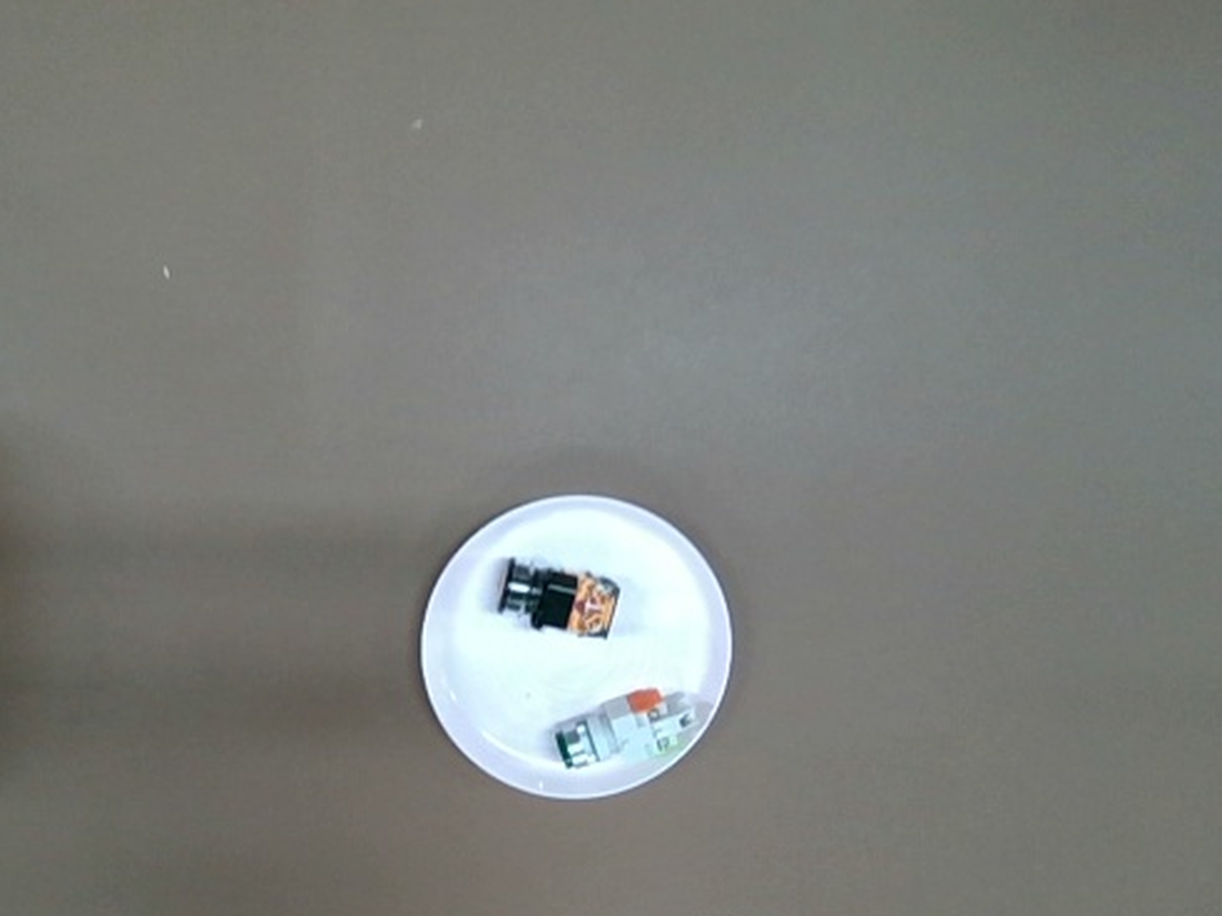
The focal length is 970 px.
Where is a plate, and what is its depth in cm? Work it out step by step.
Position in the image: (503, 680)
Edges: (467, 756), (686, 538)
Span in pixels = sqrt((686 - 467)^2 + (756 - 538)^2) = 309 px
Actual span ≈ 18.0 cm
Depth = focal length * actual span / span in pixels = 970 * 18.0 / 309 = 56.5 cm
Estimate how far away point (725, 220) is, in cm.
53.3
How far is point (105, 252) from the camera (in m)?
0.546
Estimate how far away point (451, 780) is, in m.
0.593
